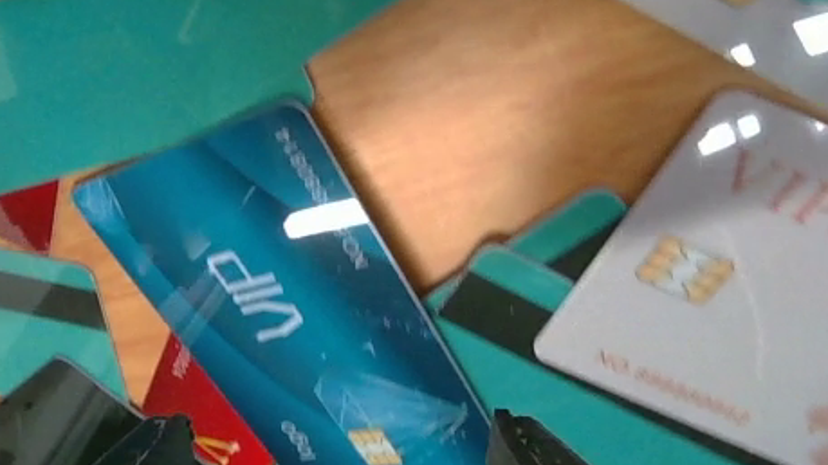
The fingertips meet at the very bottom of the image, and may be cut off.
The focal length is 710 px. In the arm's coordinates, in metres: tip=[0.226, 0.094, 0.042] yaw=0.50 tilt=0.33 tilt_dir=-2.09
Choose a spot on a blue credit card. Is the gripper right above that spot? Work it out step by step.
Blue credit card: pixel (239, 226)
Where the gripper would land: (396, 291)
Gap right in the image ≈ -0.028 m
Gap up in the image ≈ 0.007 m
Image right, in the arm's axes = (cos(yaw), sin(yaw)) = (cos(0.50), sin(0.50)) = (0.878, 0.479)
Image up, in the arm's axes = (-sin(yaw), cos(yaw)) = (-0.479, 0.878)
Move = gap right · image right + gap up · image up = -0.028 · (0.878, 0.479) + 0.007 · (-0.479, 0.878) = (-0.028, -0.007) m
New position = tip + move = (0.226, 0.094) + (-0.028, -0.007) = (0.198, 0.087) m
Length of the move = √((-0.028)² + (-0.007)²) = 0.029 m
Lined up (within 0.02 m)? 0.029 ≥ 0.02, so no
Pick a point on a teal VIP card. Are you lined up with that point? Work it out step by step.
Teal VIP card: pixel (91, 71)
Where the gripper would land: (396, 291)
Gap right in the image ≈ -0.051 m
Gap up in the image ≈ 0.034 m
Image right, in the arm's axes = (cos(yaw), sin(yaw)) = (cos(0.50), sin(0.50)) = (0.878, 0.479)
Image up, in the arm's axes = (-sin(yaw), cos(yaw)) = (-0.479, 0.878)
Move = gap right · image right + gap up · image up = -0.051 · (0.878, 0.479) + 0.034 · (-0.479, 0.878) = (-0.061, 0.005) m
New position = tip + move = (0.226, 0.094) + (-0.061, 0.005) = (0.165, 0.099) m
Length of the move = √((-0.061)² + 0.005²) = 0.061 m
Lined up (within 0.02 m)? 0.061 ≥ 0.02, so no
